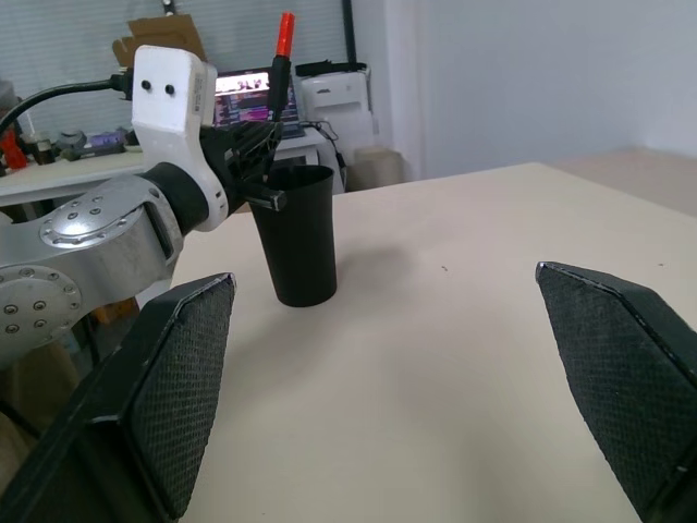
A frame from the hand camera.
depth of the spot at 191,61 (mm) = 247
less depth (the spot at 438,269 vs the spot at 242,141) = spot at 242,141
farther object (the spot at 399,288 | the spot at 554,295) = spot at 399,288
